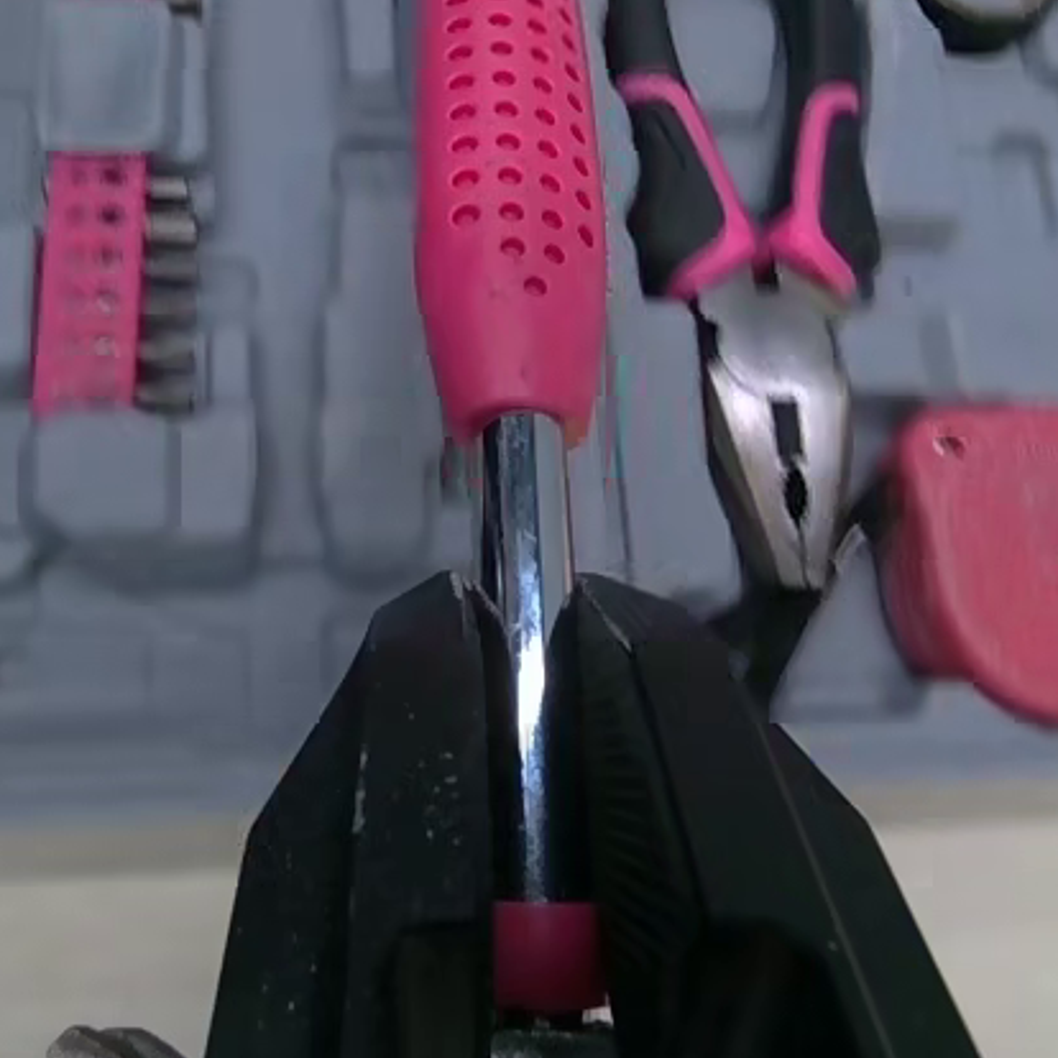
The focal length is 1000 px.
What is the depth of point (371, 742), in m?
0.07
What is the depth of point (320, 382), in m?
0.16
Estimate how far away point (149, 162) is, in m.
0.17
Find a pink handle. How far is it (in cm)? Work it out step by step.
Location: (507, 251)
Edges: (420, 172), (599, 172)
Size in the image = 599 - 420 = 179 px
Actual size ≈ 2.0 cm
Distance = focal length × actual size / size in the image = 1000 × 2.0 / 179 = 11.2 cm
